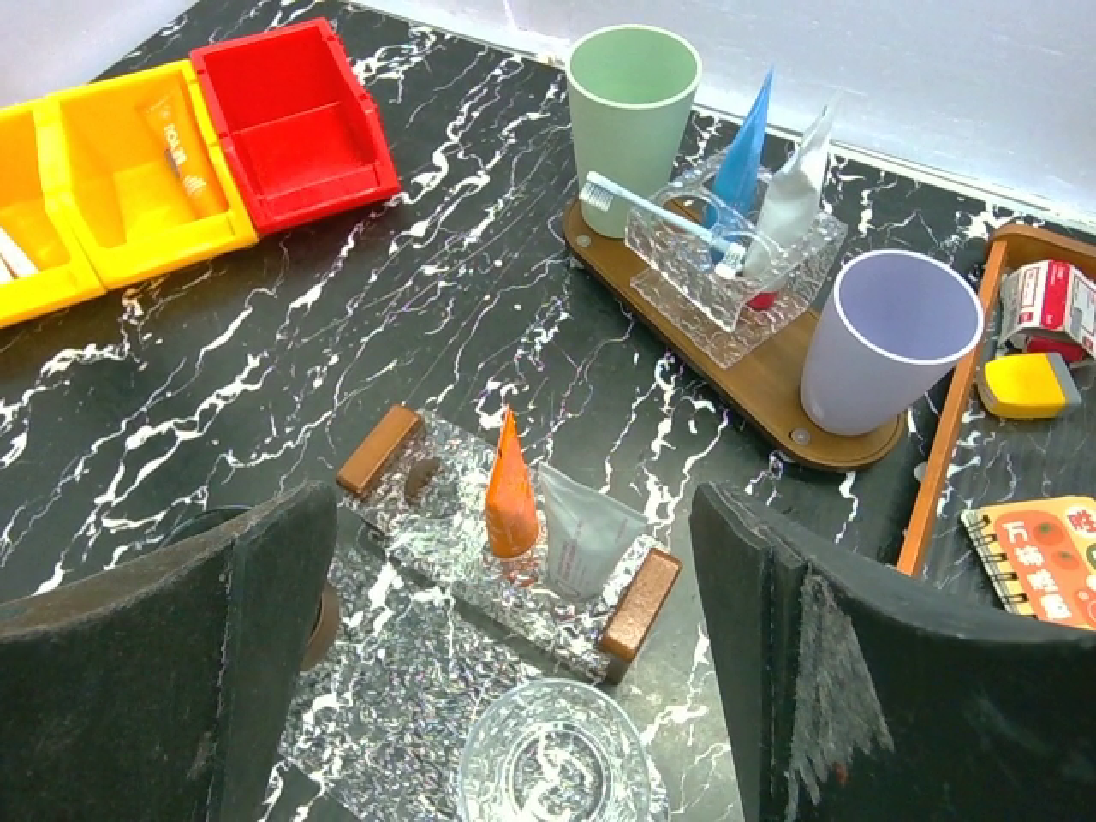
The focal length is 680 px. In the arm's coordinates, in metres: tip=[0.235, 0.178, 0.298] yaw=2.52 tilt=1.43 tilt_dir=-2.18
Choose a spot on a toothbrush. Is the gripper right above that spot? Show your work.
Toothbrush: at (600, 189)
Spot straight below the gripper: (554, 697)
Error right in the picture ≈ 0.035 m
Error up in the picture ≈ 0.249 m
Picture right, in the arm's axes = (cos(yaw), sin(yaw)) = (cos(2.52), sin(2.52)) = (-0.813, 0.582)
Picture up, in the arm's axes = (-sin(yaw), cos(yaw)) = (-0.582, -0.813)
Move = error right × picture right + error up × picture up = 0.035 × (-0.813, 0.582) + 0.249 × (-0.582, -0.813) = (-0.173, -0.182) m
Goal = tip + move = (0.235, 0.178) + (-0.173, -0.182) = (0.062, -0.004) m
Length of the move = √((-0.173)² + (-0.182)²) = 0.251 m
Lined up (within 0.02 m)? 0.251 ≥ 0.02, so no
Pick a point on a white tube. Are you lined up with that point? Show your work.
White tube: at (591, 526)
Spot straight below the gripper: (554, 697)
Error right in the picture ≈ 0.022 m
Error up in the picture ≈ 0.045 m
Picture right, in the arm's axes = (cos(yaw), sin(yaw)) = (cos(2.52), sin(2.52)) = (-0.813, 0.582)
Picture up, in the arm's axes = (-sin(yaw), cos(yaw)) = (-0.582, -0.813)
Move = error right × picture right + error up × picture up = 0.022 × (-0.813, 0.582) + 0.045 × (-0.582, -0.813) = (-0.044, -0.024) m
Goal = tip + move = (0.235, 0.178) + (-0.044, -0.024) = (0.191, 0.154) m
Length of the move = √((-0.044)² + (-0.024)²) = 0.050 m
Lined up (within 0.02 m)? 0.050 ≥ 0.02, so no
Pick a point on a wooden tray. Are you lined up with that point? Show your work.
Wooden tray: at (759, 384)
Spot straight below the gripper: (554, 697)
Error right in the picture ≈ 0.144 m
Error up in the picture ≈ 0.193 m
Picture right, in the arm's axes = (cos(yaw), sin(yaw)) = (cos(2.52), sin(2.52)) = (-0.813, 0.582)
Picture up, in the arm's axes = (-sin(yaw), cos(yaw)) = (-0.582, -0.813)
Move = error right × picture right + error up × picture up = 0.144 × (-0.813, 0.582) + 0.193 × (-0.582, -0.813) = (-0.229, -0.073) m
Goal = tip + move = (0.235, 0.178) + (-0.229, -0.073) = (0.006, 0.105) m
Length of the move = √((-0.229)² + (-0.073)²) = 0.240 m
Lined up (within 0.02 m)? 0.240 ≥ 0.02, so no
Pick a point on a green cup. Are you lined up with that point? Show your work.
Green cup: at (634, 76)
Spot straight below the gripper: (554, 697)
Error right in the picture ≈ 0.066 m
Error up in the picture ≈ 0.380 m
Picture right, in the arm's axes = (cos(yaw), sin(yaw)) = (cos(2.52), sin(2.52)) = (-0.813, 0.582)
Picture up, in the arm's axes = (-sin(yaw), cos(yaw)) = (-0.582, -0.813)
Move = error right × picture right + error up × picture up = 0.066 × (-0.813, 0.582) + 0.380 × (-0.582, -0.813) = (-0.275, -0.271) m
Goal = tip + move = (0.235, 0.178) + (-0.275, -0.271) = (-0.040, -0.093) m
Length of the move = √((-0.275)² + (-0.271)²) = 0.386 m
Lined up (within 0.02 m)? 0.386 ≥ 0.02, so no
